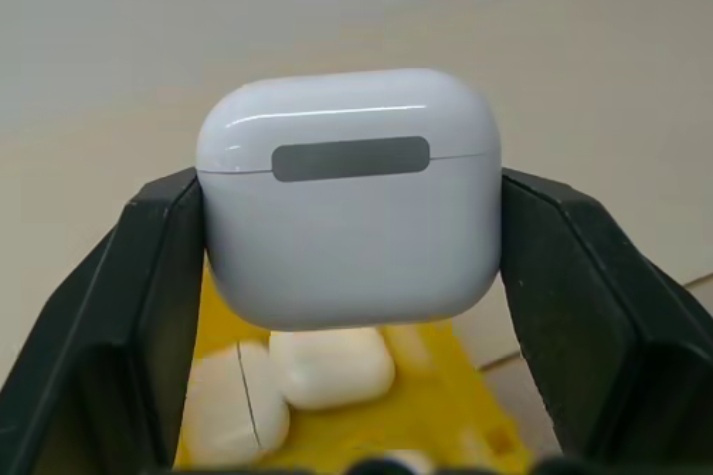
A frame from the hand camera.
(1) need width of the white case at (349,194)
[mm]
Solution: A gripper closing on the white case at (349,194) needs an opening of about 47mm.
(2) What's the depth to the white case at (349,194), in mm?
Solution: The z-distance from the camera to the white case at (349,194) is 88mm.
